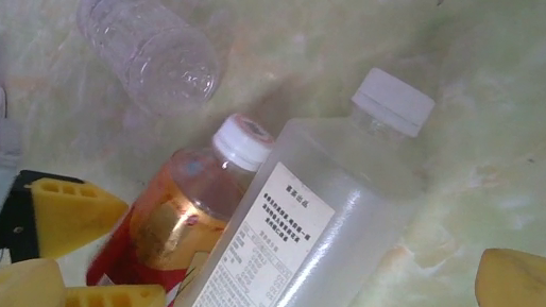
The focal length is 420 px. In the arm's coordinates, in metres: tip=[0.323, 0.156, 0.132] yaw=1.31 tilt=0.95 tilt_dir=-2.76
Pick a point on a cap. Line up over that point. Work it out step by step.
Cap: at (389, 99)
Spot straight below the gripper: (443, 249)
Gap right in the picture ≈ 0.001 m
Gap up in the picture ≈ 0.059 m
Picture right, in the arm's axes = (cos(yaw), sin(yaw)) = (cos(1.31), sin(1.31)) = (0.258, 0.966)
Picture up, in the arm's axes = (-sin(yaw), cos(yaw)) = (-0.966, 0.258)
Move = gap right × picture right + gap up × picture up = 0.001 × (0.258, 0.966) + 0.059 × (-0.966, 0.258) = (-0.057, 0.016) m
Target = tip + move = (0.323, 0.156) + (-0.057, 0.016) = (0.266, 0.172) m
Length of the move = √((-0.057)² + 0.016²) = 0.059 m
Lined up to begin with (within 0.02 m)? 0.059 ≥ 0.02, so no
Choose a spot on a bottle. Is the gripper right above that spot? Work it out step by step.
Bottle: at (329, 202)
Spot straight below the gripper: (443, 249)
Gap right in the picture ≈ -0.020 m
Gap up in the picture ≈ 0.020 m
Picture right, in the arm's axes = (cos(yaw), sin(yaw)) = (cos(1.31), sin(1.31)) = (0.258, 0.966)
Picture up, in the arm's axes = (-sin(yaw), cos(yaw)) = (-0.966, 0.258)
Move = gap right × picture right + gap up × picture up = -0.020 × (0.258, 0.966) + 0.020 × (-0.966, 0.258) = (-0.024, -0.014) m
Target = tip + move = (0.323, 0.156) + (-0.024, -0.014) = (0.299, 0.142) m
Length of the move = √((-0.024)² + (-0.014)²) = 0.028 m
Lined up (within 0.02 m)? 0.028 ≥ 0.02, so no
